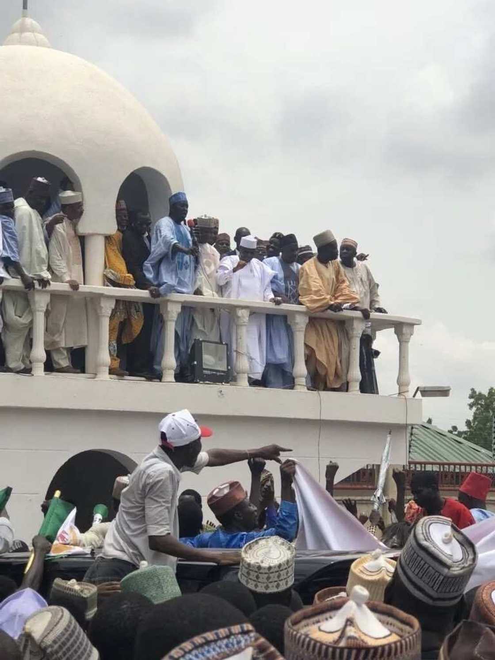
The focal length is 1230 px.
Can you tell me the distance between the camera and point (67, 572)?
245 inches

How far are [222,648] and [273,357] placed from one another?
32.2 feet

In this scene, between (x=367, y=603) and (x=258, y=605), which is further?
(x=258, y=605)

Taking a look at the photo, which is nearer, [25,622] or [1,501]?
[25,622]

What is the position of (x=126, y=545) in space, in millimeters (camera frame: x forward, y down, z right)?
(6156, 1076, -605)

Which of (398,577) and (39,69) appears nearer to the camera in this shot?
(398,577)

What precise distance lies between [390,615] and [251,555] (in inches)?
63.4

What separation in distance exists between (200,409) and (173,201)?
2.15 metres

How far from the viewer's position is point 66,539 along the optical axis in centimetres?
711

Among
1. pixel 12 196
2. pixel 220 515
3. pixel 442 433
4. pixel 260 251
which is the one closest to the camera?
pixel 220 515

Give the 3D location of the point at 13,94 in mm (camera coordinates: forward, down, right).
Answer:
(12398, -2363, -2356)

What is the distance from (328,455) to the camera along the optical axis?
12.6 metres

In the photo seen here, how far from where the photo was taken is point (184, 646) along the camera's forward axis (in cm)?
274

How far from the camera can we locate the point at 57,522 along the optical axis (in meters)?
7.46

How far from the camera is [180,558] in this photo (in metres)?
6.06

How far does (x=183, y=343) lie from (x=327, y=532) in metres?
5.19

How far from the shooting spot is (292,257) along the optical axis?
13.2 metres

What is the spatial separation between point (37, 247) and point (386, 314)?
386cm

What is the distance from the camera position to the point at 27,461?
11.2 meters

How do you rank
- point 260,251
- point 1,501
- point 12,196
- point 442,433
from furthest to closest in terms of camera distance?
point 442,433
point 260,251
point 12,196
point 1,501

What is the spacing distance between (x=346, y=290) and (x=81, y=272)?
106 inches

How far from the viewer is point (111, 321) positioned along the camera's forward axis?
12.0 metres

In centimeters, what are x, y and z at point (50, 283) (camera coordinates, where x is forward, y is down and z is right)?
(1134, -43, -181)
